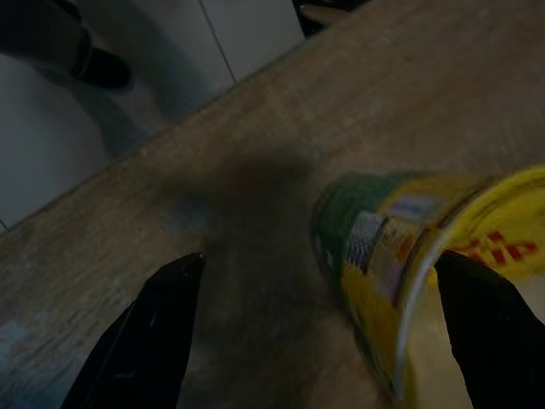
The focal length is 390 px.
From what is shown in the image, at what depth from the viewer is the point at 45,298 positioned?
0.188 metres

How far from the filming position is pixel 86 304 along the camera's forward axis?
0.633 ft

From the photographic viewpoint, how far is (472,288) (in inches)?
3.51

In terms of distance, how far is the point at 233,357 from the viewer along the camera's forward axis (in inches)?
8.64

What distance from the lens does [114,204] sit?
18.1 cm

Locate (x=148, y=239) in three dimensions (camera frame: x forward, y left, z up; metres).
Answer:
(0.190, 0.060, -0.017)

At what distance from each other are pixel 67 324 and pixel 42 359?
0.073ft

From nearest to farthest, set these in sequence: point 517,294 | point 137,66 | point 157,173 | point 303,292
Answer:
point 517,294 → point 157,173 → point 303,292 → point 137,66

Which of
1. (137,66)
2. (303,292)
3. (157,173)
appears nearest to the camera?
(157,173)

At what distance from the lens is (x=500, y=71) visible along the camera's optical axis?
210 millimetres

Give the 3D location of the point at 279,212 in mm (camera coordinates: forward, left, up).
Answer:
(202, -4, -4)

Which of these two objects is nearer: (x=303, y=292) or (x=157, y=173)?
(x=157, y=173)

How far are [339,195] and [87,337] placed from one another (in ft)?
0.473

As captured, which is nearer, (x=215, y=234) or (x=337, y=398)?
(x=215, y=234)

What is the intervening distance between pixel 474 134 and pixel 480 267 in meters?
0.152

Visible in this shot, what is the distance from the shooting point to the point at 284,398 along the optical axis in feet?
0.762

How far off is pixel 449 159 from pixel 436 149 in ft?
0.038

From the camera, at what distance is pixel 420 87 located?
201 mm

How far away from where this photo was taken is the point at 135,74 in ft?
2.490

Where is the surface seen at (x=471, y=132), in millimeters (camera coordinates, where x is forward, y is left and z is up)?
(217, -114, 41)

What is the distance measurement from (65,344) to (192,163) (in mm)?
111

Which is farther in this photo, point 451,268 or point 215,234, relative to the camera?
point 215,234

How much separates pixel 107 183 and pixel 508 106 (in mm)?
219
